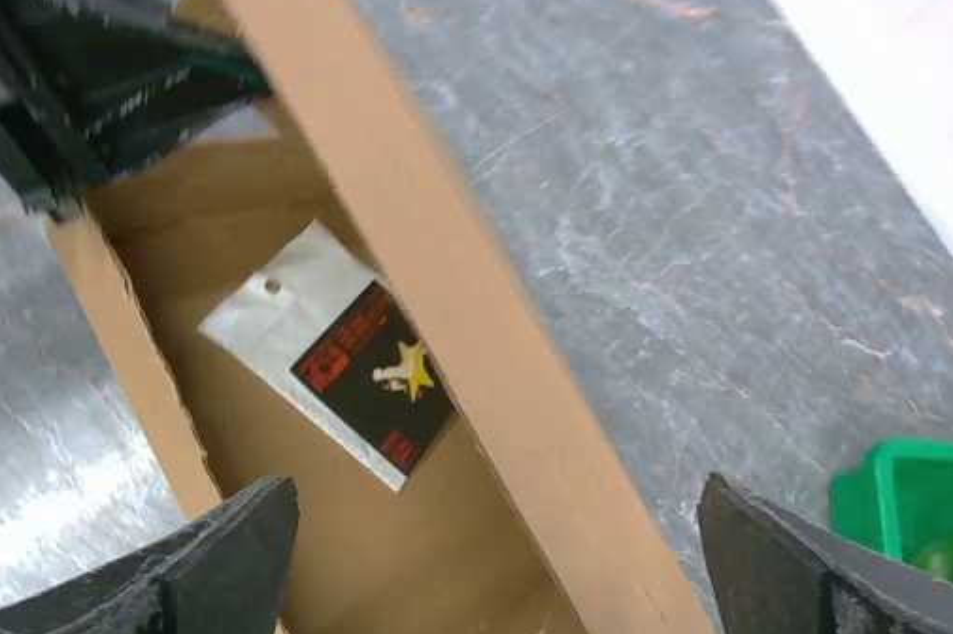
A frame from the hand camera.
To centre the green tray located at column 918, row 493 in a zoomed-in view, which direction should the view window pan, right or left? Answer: Right
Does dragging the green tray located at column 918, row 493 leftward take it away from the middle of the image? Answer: No
